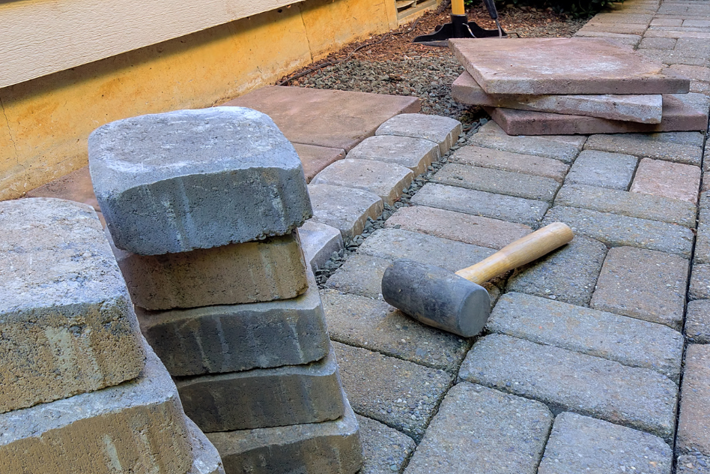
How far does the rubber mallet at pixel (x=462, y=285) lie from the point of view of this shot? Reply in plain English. I'd estimate 823 millimetres.
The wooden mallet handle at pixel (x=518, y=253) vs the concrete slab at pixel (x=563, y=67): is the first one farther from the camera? No
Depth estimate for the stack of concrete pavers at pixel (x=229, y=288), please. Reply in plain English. Its depth is about 599 millimetres.
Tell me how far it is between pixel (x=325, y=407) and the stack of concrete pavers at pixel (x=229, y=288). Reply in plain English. They're about 132 millimetres apart.
